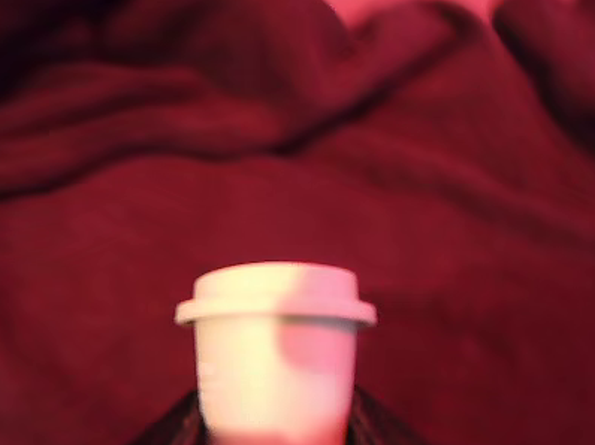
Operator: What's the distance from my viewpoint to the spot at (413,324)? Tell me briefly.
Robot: It's 23.3 centimeters away.
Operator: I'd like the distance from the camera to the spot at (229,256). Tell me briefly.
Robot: Around 24.2 centimeters.
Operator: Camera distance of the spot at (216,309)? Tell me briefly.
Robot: Roughly 10.5 centimeters.
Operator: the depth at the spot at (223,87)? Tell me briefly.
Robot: Looks like 27.9 centimeters.
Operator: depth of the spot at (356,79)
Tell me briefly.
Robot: It's roughly 27.9 centimeters from the lens.
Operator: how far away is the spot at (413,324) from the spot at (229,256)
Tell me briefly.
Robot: 6.9 centimeters
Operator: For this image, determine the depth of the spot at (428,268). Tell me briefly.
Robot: That's 24.9 centimeters.
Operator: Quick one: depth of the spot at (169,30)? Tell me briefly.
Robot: Its depth is about 27.2 centimeters.
